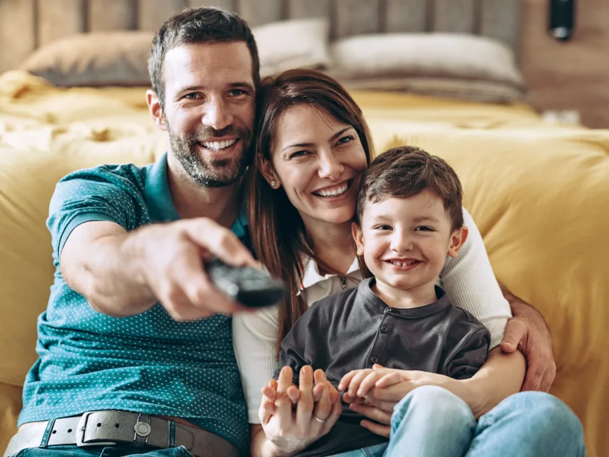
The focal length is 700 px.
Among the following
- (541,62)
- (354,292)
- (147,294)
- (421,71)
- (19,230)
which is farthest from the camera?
(541,62)

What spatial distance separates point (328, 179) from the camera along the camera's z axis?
123cm

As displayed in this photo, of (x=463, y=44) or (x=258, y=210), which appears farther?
(x=463, y=44)

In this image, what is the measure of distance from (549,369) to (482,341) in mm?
147

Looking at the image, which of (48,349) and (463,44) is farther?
(463,44)

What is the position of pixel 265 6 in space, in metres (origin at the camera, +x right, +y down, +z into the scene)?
(-0.19, -1.08, 3.42)

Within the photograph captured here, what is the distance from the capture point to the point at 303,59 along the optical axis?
2918mm

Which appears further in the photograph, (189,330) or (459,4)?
(459,4)

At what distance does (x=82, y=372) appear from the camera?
1.20 meters

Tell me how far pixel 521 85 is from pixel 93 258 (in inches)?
105

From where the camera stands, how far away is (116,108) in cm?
246

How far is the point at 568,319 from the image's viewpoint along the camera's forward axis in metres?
1.29

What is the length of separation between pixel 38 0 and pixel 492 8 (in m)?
2.22

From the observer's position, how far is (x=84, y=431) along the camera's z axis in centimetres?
111

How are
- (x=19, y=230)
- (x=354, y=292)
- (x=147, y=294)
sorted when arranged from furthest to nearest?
(x=19, y=230), (x=354, y=292), (x=147, y=294)

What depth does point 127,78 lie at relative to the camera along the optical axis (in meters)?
3.00

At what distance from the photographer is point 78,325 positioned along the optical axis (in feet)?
4.02

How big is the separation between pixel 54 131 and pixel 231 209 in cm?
61

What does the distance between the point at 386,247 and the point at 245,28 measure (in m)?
0.56

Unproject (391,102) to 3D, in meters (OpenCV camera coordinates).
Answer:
(0.35, -0.51, 2.84)

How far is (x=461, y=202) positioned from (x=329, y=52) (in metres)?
2.05

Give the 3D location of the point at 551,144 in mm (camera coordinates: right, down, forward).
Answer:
(528, -179, 1495)

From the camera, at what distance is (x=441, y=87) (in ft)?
9.83
